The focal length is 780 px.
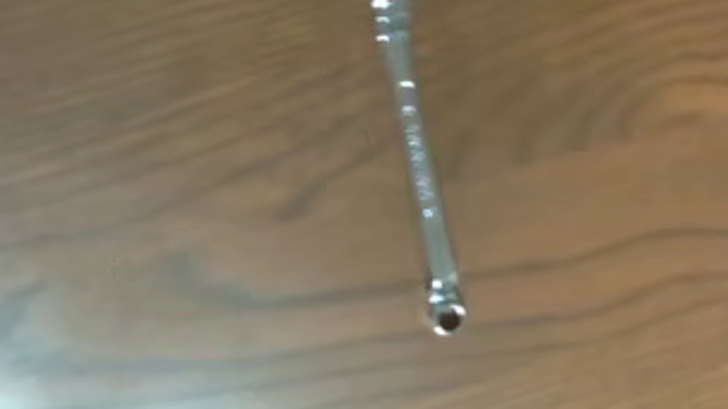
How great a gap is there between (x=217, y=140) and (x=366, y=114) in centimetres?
6.4

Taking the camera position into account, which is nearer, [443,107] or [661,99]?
[443,107]

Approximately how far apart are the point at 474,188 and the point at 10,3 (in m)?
0.20

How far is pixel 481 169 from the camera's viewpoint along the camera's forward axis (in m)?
0.35

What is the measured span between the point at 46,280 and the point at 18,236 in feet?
0.07

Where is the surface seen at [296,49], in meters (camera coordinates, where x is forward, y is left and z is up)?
(0.327, 0.028, 0.065)

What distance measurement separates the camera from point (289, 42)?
32.6 centimetres

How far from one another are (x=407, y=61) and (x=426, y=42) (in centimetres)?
1.2

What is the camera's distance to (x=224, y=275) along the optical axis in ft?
1.10

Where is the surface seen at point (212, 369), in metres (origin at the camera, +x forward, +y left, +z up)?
(0.340, 0.065, -0.071)

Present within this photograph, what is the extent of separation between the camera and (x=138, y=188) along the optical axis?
0.32 m

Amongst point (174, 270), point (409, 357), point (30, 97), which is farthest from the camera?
point (409, 357)

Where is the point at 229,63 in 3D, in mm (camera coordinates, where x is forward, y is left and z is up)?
(322, 55, 58)

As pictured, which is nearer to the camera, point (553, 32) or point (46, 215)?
point (46, 215)

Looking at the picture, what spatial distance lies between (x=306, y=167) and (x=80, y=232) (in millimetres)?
95

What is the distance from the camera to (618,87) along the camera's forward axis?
0.36 meters

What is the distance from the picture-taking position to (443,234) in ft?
1.15

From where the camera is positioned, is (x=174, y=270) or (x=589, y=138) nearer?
(x=174, y=270)

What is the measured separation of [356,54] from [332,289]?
0.338 ft

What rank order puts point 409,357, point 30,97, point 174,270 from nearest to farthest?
point 30,97 < point 174,270 < point 409,357

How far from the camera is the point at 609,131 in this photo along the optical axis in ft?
1.19

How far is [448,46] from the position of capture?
34.1 centimetres

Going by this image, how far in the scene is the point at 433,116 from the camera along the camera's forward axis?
0.34 metres
